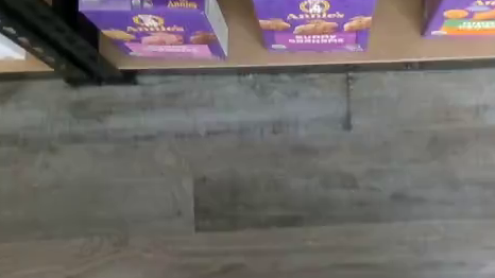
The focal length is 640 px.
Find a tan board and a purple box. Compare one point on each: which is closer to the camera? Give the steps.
Tan board: at (398, 41), depth ≈ 89.7 cm
Purple box: at (159, 15), depth ≈ 71.7 cm
Compare the depths: 71.7 < 89.7
Closer to the camera: purple box
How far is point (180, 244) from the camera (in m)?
0.959
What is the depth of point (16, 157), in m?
0.974
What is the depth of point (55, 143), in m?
0.974
